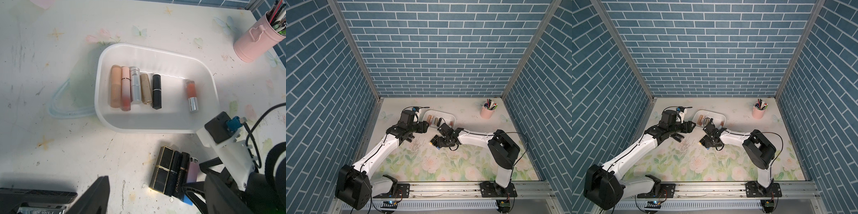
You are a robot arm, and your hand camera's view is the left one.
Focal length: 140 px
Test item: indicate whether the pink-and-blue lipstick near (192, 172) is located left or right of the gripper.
The side of the gripper that the pink-and-blue lipstick near (192, 172) is on is the right.
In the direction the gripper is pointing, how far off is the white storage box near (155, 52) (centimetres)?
Measured along the approach axis, the fingertips are short of the white storage box near (155, 52) by 24.8 cm.
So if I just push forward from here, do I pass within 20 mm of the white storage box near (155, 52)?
no
